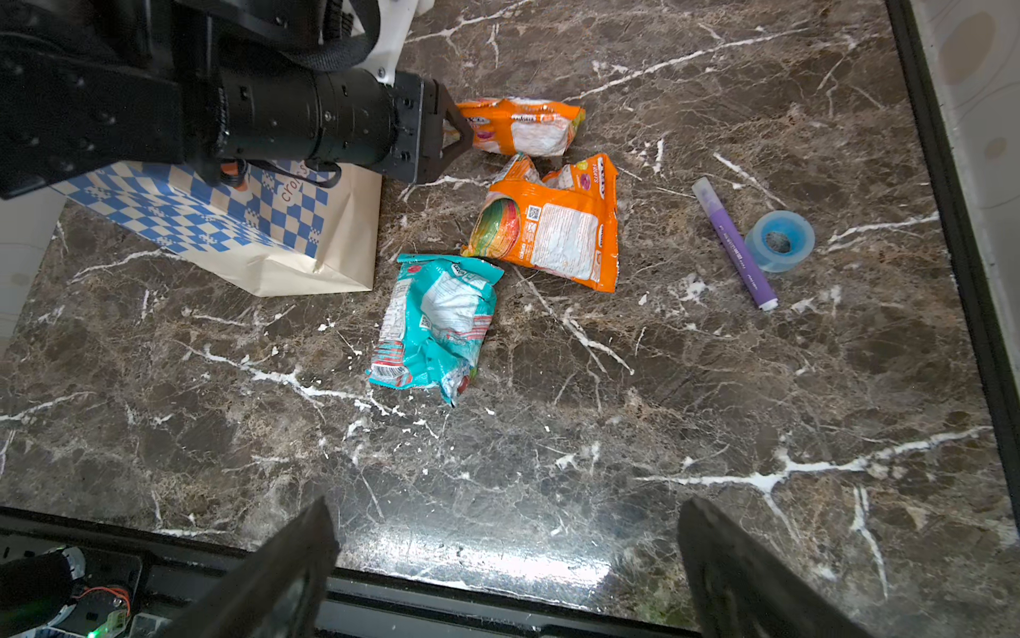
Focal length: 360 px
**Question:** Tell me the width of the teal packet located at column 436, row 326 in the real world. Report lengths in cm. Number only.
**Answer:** 10.5

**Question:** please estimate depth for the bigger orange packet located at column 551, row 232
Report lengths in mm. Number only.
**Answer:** 336

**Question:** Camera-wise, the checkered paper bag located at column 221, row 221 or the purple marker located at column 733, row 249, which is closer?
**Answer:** checkered paper bag

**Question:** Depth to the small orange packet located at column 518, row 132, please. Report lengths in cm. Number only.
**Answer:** 35.9

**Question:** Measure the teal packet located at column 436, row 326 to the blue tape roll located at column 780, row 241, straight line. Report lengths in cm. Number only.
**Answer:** 32.7

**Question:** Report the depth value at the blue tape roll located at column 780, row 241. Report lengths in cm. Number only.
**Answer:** 33.0

